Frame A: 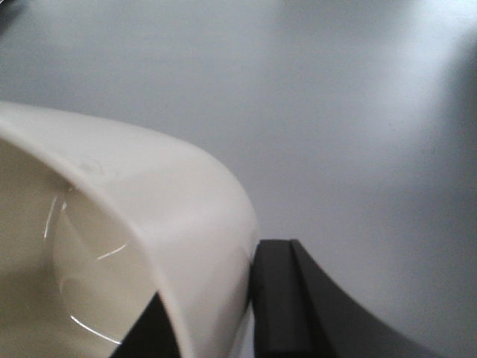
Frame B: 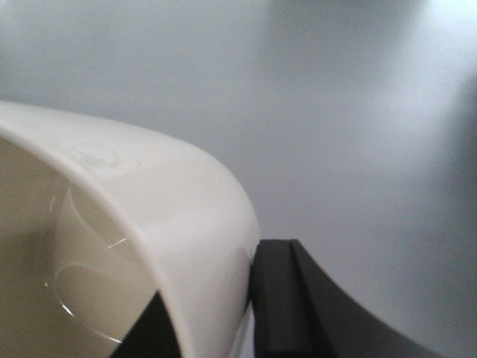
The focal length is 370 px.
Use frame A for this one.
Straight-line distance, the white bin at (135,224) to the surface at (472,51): 194 cm.
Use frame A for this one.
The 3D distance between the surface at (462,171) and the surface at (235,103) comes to 87 cm.
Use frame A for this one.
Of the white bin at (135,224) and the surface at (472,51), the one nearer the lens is the white bin at (135,224).
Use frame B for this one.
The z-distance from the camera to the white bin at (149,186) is 9 cm.
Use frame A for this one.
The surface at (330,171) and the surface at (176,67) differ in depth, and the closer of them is the surface at (330,171).
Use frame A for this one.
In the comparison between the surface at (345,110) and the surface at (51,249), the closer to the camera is the surface at (51,249).
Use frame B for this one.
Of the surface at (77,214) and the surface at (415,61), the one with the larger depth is the surface at (415,61).
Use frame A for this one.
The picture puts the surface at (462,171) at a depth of 127 cm.
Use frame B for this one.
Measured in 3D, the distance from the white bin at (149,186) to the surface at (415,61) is 175 cm.
